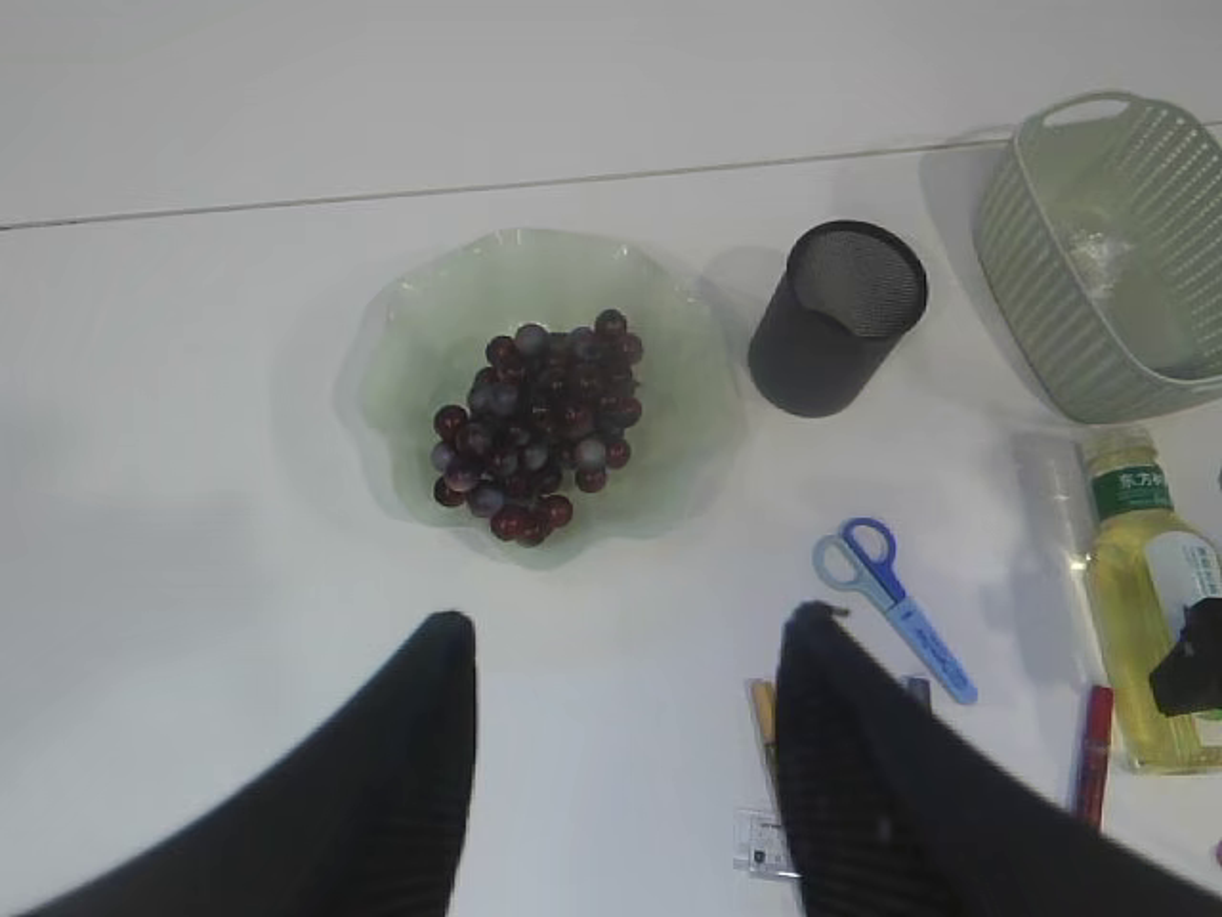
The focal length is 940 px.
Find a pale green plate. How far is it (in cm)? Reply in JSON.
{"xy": [510, 277], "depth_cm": 60.0}
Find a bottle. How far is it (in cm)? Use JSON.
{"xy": [1152, 564], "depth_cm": 54.2}
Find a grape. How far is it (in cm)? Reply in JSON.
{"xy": [447, 421], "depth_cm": 49.8}
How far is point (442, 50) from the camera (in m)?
0.72
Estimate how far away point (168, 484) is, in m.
0.56
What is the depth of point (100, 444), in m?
0.56
